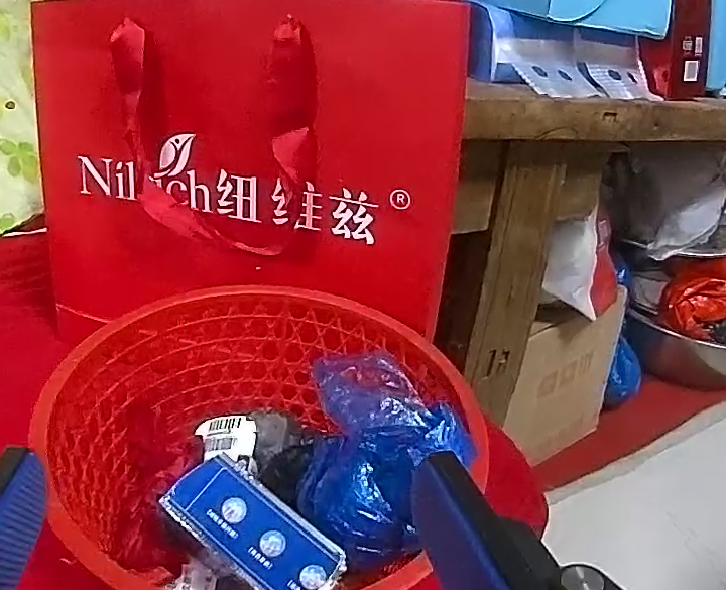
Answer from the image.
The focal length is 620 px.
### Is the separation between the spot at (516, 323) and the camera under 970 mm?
yes

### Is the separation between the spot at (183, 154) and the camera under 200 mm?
no

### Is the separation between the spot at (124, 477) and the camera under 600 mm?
yes

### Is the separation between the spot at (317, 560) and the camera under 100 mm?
no

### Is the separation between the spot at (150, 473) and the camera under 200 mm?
no

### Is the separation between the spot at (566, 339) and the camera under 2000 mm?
yes

